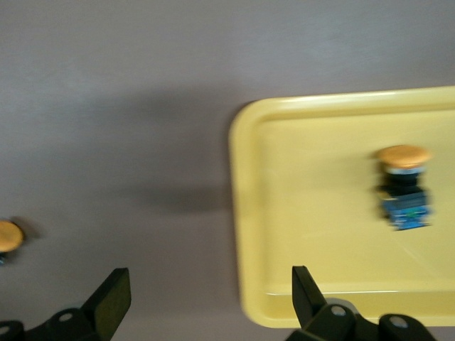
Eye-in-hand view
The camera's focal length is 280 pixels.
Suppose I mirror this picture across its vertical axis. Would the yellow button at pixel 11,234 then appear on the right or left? right
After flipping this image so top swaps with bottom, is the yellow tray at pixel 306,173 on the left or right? right
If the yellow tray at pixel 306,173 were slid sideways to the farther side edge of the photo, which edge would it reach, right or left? left
